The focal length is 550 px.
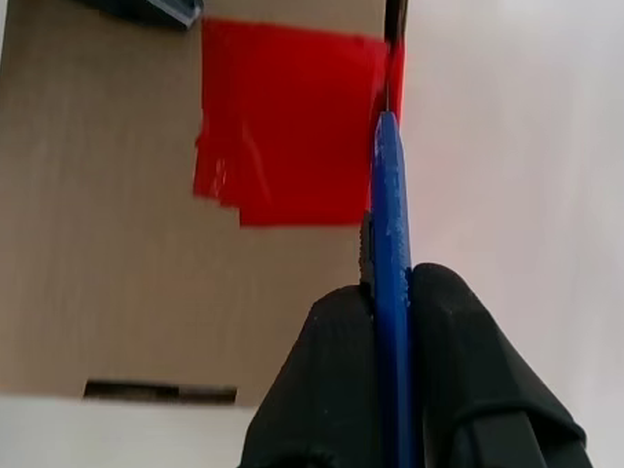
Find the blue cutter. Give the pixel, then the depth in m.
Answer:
[391,212], 0.090 m

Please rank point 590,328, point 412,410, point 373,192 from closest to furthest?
point 412,410
point 373,192
point 590,328

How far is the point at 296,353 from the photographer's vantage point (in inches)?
2.70

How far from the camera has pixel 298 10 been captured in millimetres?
120

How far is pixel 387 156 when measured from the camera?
0.099 m

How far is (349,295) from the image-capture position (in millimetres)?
79

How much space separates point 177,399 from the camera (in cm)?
11.3

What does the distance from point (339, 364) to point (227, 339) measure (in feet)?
0.177

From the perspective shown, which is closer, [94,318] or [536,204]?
[94,318]

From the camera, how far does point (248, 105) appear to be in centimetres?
11.8

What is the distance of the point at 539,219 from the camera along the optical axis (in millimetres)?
201

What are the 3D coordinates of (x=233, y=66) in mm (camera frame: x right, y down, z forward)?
(-17, -36, 118)

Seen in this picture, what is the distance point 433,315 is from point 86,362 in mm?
76

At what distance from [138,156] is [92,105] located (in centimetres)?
1.4

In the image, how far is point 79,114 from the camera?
0.117 meters

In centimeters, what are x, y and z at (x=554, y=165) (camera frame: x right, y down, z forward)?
(9.4, -2.7, 20.2)

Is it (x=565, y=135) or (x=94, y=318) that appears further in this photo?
(x=565, y=135)
